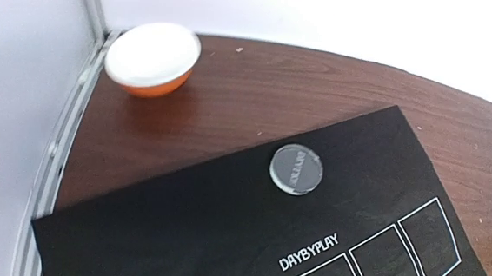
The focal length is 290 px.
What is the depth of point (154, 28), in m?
0.33
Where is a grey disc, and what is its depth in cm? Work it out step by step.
Location: (296, 167)
Endpoints: (277, 150), (315, 188)
Size in pixels = sqrt((315 - 277)^2 + (188 - 150)^2) = 54 px
Actual size: about 6.0 cm
Depth = focal length * actual size / size in pixels = 290 * 6.0 / 54 = 32.2 cm
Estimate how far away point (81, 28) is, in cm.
36.4
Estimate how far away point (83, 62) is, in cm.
39.3
